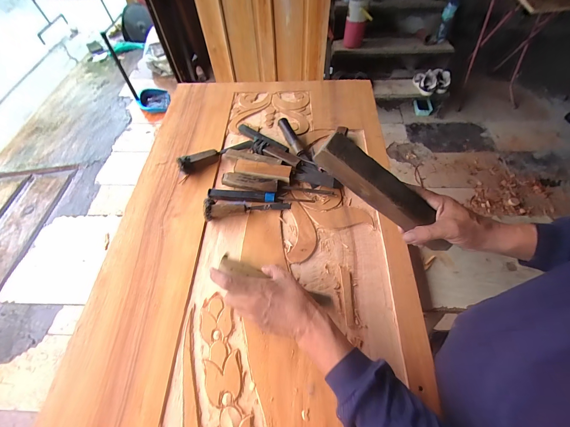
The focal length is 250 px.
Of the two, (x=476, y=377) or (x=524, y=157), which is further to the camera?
(x=524, y=157)

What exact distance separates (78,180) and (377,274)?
6.607 feet

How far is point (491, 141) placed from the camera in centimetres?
178.5

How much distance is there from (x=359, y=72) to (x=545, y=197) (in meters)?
1.411

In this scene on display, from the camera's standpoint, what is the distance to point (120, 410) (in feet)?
1.234

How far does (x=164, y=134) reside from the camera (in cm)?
65.3

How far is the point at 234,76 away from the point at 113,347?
1.498 metres

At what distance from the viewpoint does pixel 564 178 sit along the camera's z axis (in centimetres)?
158.2

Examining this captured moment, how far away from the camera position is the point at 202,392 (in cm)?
38.2

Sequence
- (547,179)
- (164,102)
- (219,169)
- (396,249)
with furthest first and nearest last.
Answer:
(164,102), (547,179), (219,169), (396,249)

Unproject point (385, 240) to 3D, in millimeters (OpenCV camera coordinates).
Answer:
(197, 53, 494)

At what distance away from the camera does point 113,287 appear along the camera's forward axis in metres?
0.455

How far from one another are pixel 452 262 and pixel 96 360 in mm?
652

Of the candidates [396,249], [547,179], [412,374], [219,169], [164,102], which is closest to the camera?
[412,374]

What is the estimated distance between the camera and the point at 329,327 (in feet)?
1.111

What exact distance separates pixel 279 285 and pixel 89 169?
196.0 cm

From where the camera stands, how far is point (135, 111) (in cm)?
201.9

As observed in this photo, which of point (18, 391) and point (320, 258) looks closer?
point (320, 258)

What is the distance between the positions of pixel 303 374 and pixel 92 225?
1.748 ft

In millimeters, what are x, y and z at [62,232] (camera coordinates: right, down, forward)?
(-486, 40, 547)

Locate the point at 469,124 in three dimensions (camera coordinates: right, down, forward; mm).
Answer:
(1361, -656, 1847)

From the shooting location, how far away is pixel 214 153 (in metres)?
0.595

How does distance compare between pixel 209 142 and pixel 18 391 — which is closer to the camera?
pixel 209 142
